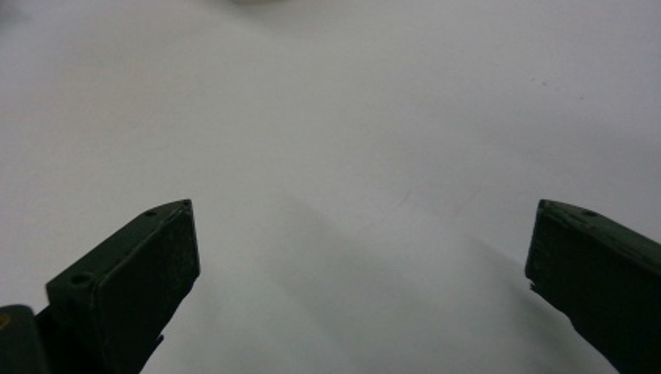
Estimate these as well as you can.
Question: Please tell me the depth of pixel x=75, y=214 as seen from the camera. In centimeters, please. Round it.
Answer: 16

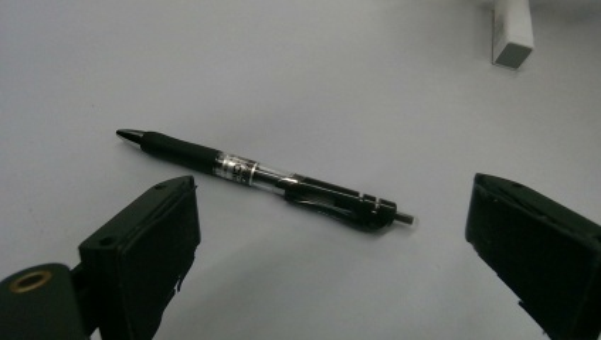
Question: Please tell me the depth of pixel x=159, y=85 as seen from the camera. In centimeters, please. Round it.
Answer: 18

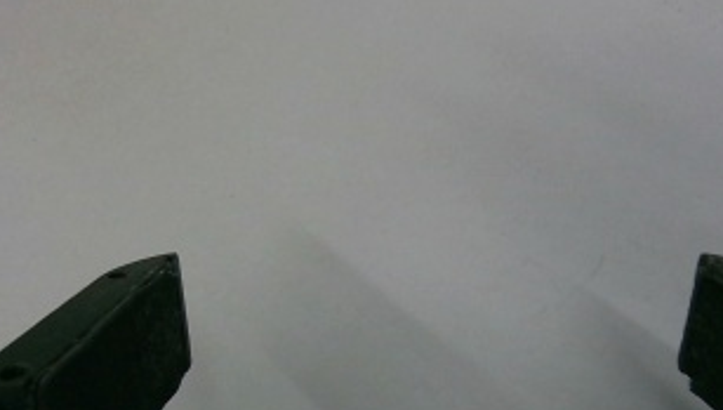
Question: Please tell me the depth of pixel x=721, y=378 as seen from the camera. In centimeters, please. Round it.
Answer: 8

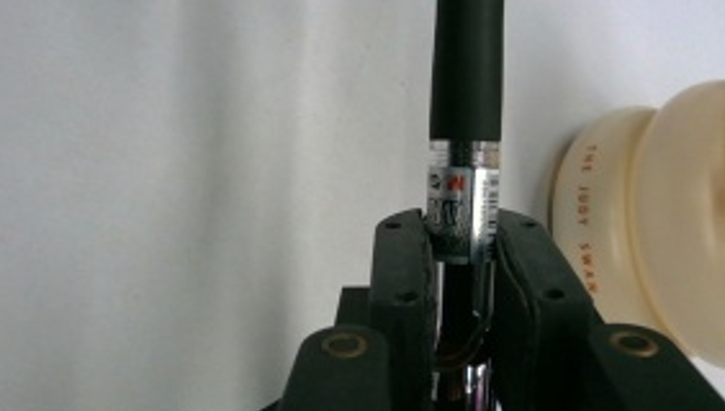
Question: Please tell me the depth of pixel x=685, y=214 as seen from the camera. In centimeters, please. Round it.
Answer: 16

